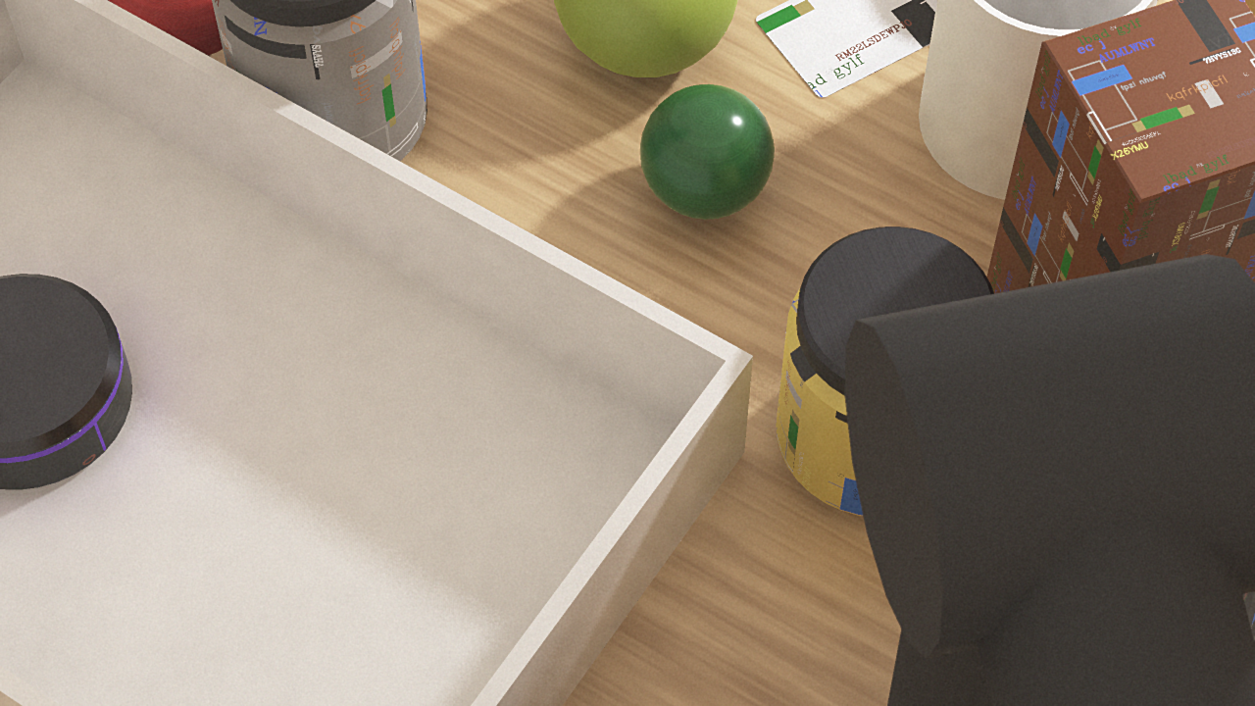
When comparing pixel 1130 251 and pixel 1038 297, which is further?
pixel 1130 251

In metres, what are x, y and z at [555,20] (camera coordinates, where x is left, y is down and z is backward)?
(0.033, -0.150, -1.096)

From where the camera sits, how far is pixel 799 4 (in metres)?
1.100

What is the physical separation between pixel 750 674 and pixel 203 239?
30.2 cm

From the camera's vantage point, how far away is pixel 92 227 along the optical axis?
103.3cm

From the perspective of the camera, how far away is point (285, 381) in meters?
0.993

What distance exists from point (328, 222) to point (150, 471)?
0.133 metres

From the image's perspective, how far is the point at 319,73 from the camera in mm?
973

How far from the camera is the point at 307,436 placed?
0.980 meters

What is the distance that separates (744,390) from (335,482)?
0.170 metres

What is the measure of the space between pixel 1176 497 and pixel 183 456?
0.613 m

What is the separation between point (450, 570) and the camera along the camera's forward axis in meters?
0.949

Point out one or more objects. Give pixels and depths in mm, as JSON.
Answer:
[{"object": "ball", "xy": [707, 151], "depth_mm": 994}]

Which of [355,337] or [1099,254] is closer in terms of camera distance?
[1099,254]

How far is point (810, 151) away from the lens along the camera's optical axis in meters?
1.058

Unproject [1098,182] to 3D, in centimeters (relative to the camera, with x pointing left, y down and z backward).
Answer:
(-16.3, -5.9, -84.1)

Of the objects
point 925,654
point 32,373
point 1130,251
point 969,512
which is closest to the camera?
point 969,512

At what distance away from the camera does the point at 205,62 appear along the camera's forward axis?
0.988 meters
